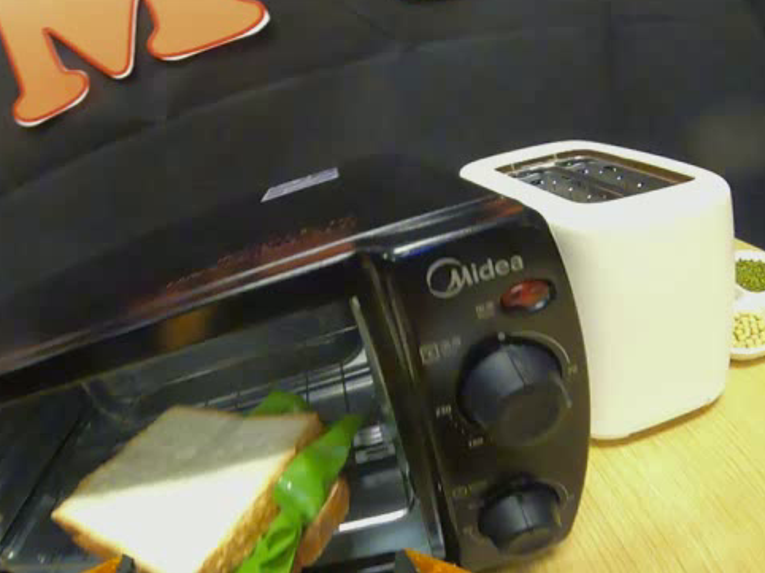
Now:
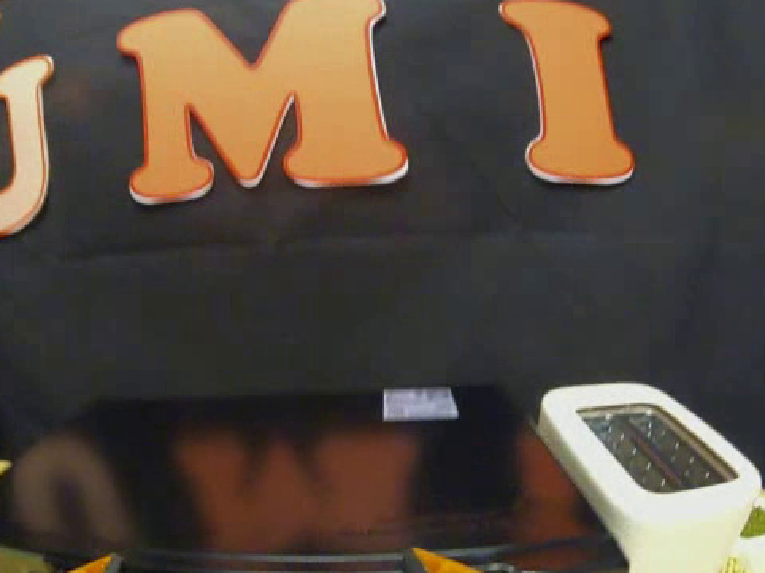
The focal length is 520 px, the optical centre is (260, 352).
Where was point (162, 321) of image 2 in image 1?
[89, 231]
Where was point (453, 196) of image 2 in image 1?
[324, 32]
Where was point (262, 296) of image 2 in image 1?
[173, 176]
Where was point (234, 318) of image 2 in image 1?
[154, 205]
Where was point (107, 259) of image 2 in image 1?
[19, 191]
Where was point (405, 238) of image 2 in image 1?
[291, 83]
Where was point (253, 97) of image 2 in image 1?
[102, 3]
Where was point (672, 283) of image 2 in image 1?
[581, 69]
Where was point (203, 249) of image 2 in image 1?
[102, 149]
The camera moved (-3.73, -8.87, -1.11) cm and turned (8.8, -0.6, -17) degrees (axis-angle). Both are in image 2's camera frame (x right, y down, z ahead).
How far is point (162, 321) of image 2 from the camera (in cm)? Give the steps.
Same point in image 1: (89, 231)
Lens distortion: too large to triangulate
Estimated depth ≈ 64.8 cm
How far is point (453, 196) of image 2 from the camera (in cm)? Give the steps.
Same point in image 1: (324, 32)
Lens distortion: too large to triangulate
Estimated depth ≈ 52.8 cm
